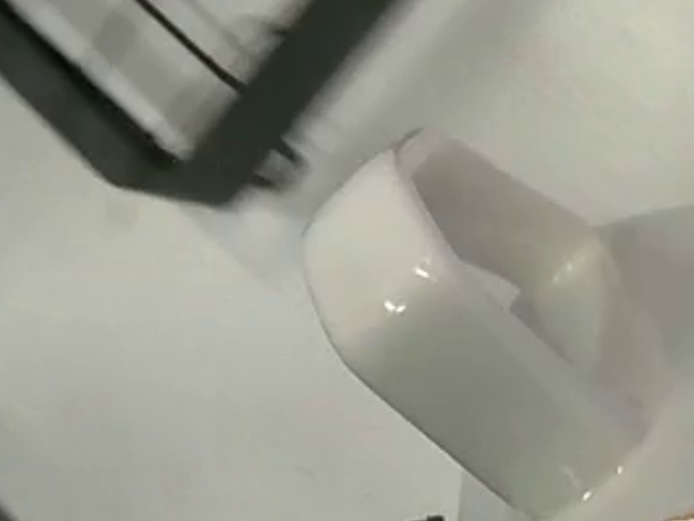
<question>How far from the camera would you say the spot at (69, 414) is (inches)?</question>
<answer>14.9 inches</answer>
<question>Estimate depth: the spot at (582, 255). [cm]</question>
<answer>10.9 centimetres</answer>
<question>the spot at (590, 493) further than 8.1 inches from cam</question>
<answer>No</answer>
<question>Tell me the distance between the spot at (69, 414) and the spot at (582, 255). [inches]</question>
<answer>11.8 inches</answer>
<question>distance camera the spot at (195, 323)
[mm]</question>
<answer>358 millimetres</answer>
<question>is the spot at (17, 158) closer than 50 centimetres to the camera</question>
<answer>Yes</answer>
